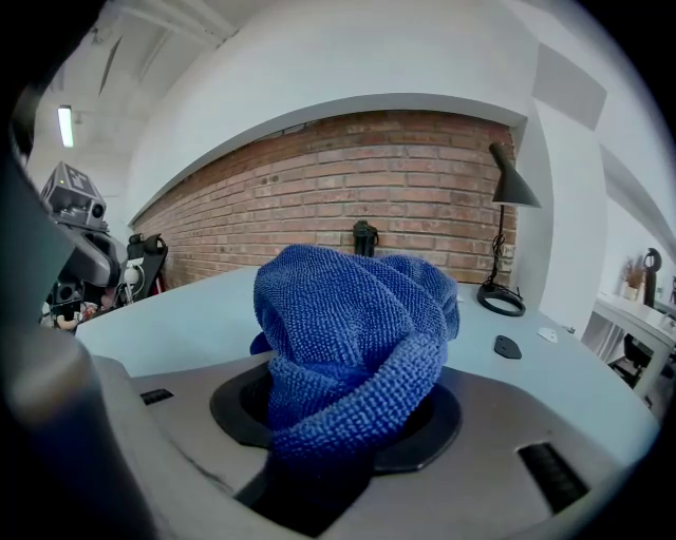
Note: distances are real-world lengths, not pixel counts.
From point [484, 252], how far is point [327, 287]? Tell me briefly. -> I'd say 717 mm.
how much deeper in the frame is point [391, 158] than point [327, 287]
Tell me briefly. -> Point [391, 158] sits 461 mm further back.
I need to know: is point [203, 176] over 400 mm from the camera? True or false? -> True
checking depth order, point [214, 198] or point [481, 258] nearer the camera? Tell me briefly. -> Point [481, 258].
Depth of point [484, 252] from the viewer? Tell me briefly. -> 492 mm.
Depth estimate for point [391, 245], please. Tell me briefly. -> I'd say 601 mm.
